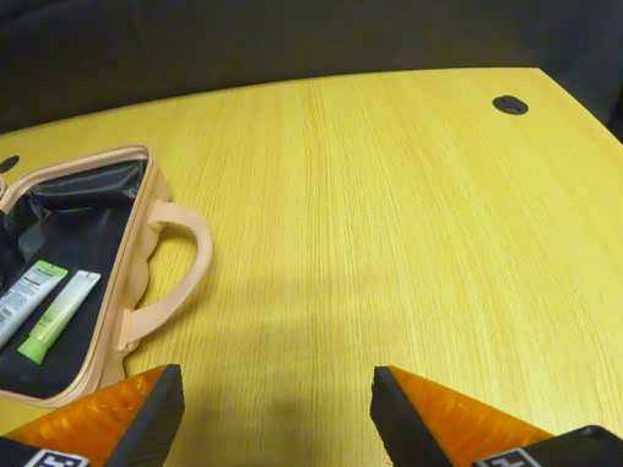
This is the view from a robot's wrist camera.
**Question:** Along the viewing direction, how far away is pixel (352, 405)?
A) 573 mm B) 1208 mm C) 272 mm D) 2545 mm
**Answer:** C)

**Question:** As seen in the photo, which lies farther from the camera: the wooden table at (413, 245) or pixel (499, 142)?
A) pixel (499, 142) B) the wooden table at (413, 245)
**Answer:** A)

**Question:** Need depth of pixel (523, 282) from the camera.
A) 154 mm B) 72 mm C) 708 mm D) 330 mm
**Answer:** D)

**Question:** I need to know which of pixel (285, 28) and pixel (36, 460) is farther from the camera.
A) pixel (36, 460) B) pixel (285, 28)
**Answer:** B)

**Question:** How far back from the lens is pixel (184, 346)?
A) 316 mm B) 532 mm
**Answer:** A)

